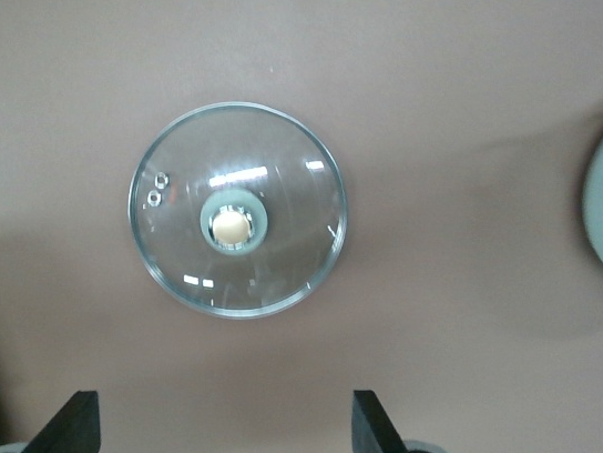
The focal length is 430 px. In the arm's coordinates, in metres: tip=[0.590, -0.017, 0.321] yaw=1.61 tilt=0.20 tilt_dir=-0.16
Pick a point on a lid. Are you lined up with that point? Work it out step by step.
Lid: pixel (239, 199)
Where the gripper would land: (253, 221)
Gap right in the image: about -0.014 m
Gap up in the image: about 0.021 m
Image right, in the arm's axes = (cos(yaw), sin(yaw)) = (cos(1.61), sin(1.61)) = (-0.039, 0.999)
Image up, in the arm's axes = (-sin(yaw), cos(yaw)) = (-0.999, -0.039)
Move = gap right * image right + gap up * image up = -0.014 * (-0.039, 0.999) + 0.021 * (-0.999, -0.039) = (-0.020, -0.015) m
Goal = tip + move = (0.590, -0.017) + (-0.020, -0.015) = (0.570, -0.032) m
Distance to move = sqrt((-0.020)^2 + (-0.015)^2) = 0.025 m
Lined up (within 0.02 m)? 0.025 >= 0.02, so no
